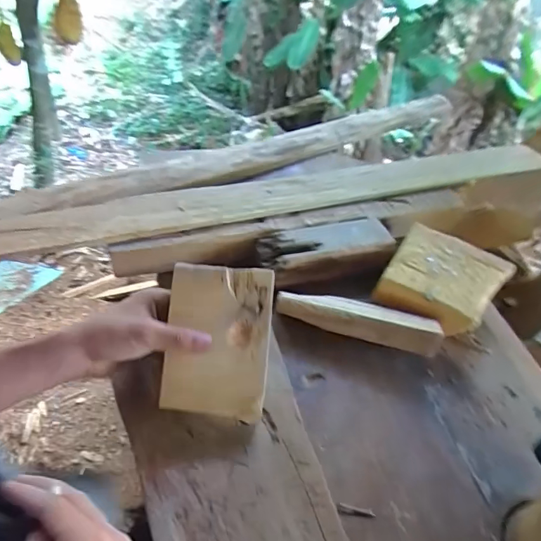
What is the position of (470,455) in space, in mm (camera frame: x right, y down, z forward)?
(174, 164, 386)

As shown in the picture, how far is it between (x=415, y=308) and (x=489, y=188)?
0.458 m

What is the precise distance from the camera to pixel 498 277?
0.507 metres

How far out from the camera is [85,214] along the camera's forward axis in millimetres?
490

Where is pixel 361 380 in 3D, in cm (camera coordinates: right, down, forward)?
(8.8, 11.0, 42.6)

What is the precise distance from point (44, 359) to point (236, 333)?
0.501 feet

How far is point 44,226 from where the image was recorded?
45.6 cm

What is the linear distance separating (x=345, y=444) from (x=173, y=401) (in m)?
0.161

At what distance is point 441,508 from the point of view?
0.348 metres

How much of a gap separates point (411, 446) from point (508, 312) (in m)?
0.535

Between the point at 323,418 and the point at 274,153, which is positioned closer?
the point at 323,418

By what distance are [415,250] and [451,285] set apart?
0.059 m

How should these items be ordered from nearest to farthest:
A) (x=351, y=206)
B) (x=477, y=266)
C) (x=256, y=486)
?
(x=256, y=486) → (x=477, y=266) → (x=351, y=206)

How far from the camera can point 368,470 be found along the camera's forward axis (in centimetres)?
36.3

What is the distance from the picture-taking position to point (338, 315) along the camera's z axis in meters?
0.452

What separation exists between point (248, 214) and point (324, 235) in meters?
0.092

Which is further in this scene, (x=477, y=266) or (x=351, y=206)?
(x=351, y=206)

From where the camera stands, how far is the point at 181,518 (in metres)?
0.287

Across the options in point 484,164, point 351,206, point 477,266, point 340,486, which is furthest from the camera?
point 484,164

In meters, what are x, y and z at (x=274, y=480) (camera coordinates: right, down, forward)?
(0.003, 0.162, 0.318)

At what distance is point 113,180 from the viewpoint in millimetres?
555

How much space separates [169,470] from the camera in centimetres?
30.8

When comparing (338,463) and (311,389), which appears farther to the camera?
(311,389)
